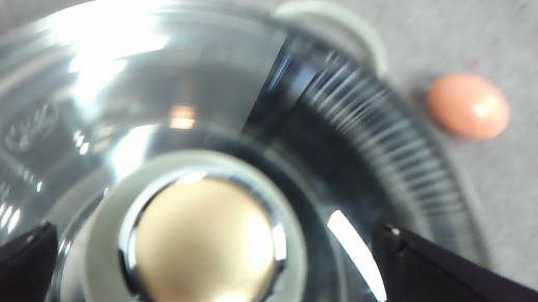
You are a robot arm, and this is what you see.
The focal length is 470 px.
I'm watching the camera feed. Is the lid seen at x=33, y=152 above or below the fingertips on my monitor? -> above
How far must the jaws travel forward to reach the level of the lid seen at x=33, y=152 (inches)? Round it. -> about 4 inches
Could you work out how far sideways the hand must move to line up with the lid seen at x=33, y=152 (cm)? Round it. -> left by 9 centimeters
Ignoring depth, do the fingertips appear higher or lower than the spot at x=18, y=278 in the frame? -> higher
